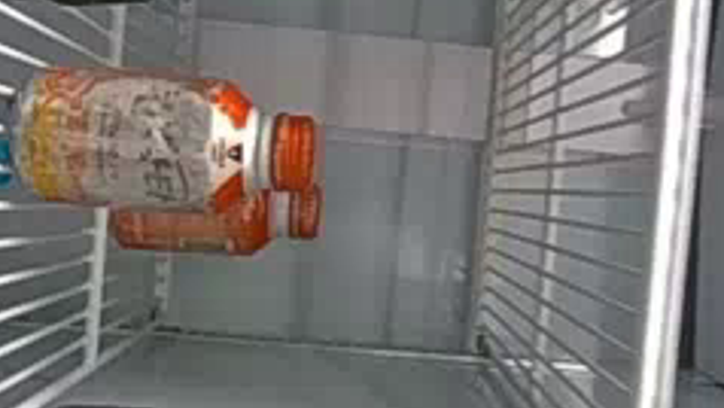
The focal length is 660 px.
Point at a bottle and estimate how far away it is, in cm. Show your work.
Pixel: (138, 138)
Edge pixels: (12, 134), (319, 146)
Size in pixels = √((319 − 12)² + (146 − 134)²) = 307 px
True size ≈ 13.4 cm
Distance from the camera = focal length × true size / size in pixels = 660 × 13.4 / 307 = 28.8 cm
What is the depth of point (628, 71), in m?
0.59
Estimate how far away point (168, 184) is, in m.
0.29
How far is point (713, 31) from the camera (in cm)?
59.8
